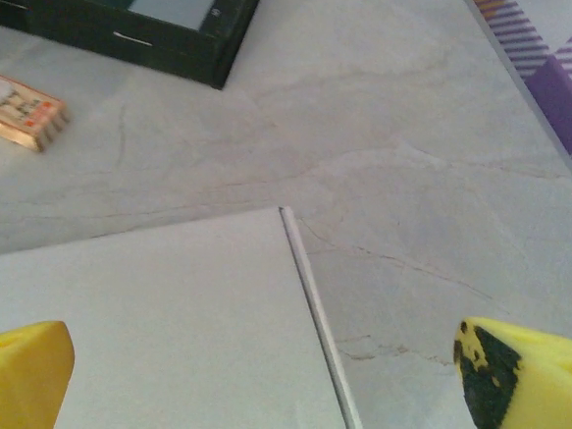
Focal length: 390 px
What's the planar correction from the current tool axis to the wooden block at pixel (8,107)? left by 5.3 inches and up by 0.9 inches
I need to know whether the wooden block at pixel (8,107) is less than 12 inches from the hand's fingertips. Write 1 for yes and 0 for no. 1
